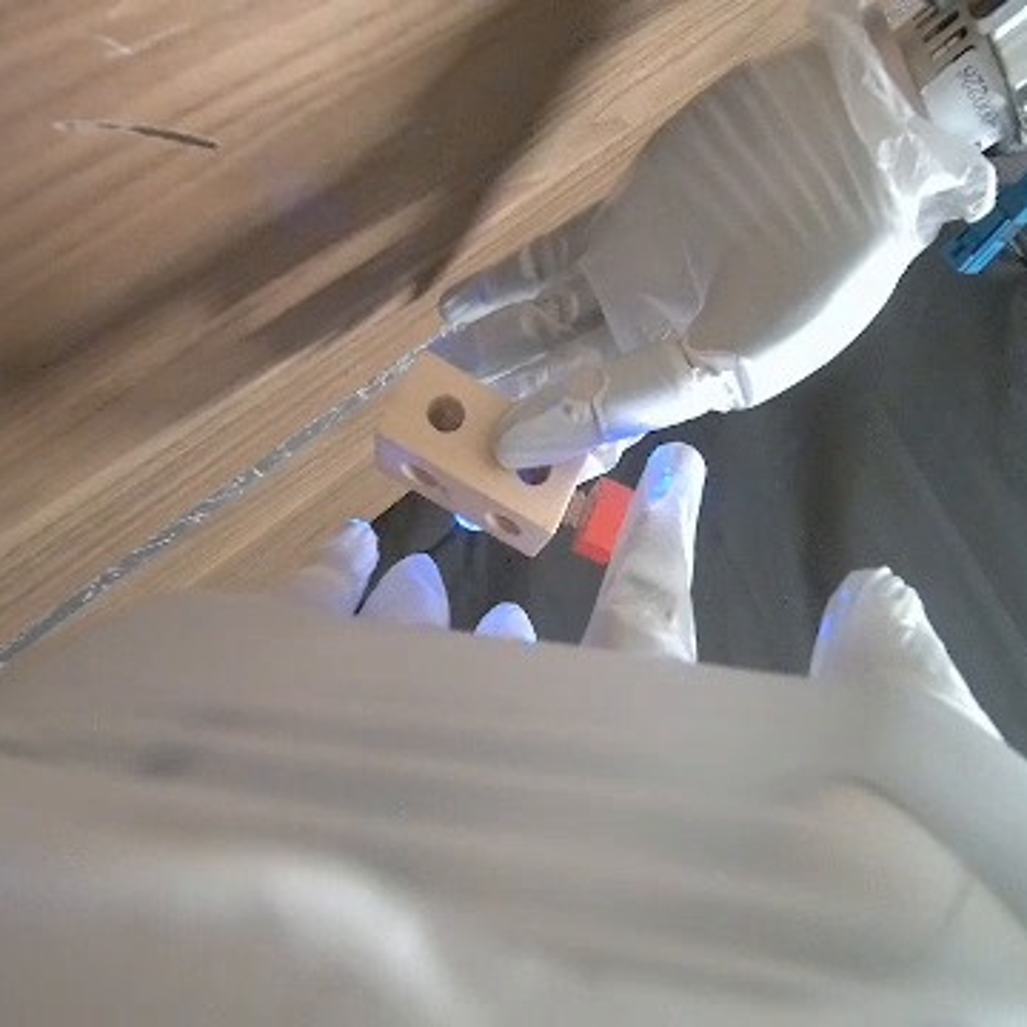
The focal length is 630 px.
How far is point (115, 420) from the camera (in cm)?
21.2
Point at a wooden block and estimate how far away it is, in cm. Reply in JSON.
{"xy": [435, 440], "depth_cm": 18.4}
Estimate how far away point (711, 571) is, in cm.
67.1
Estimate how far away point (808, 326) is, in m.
0.165
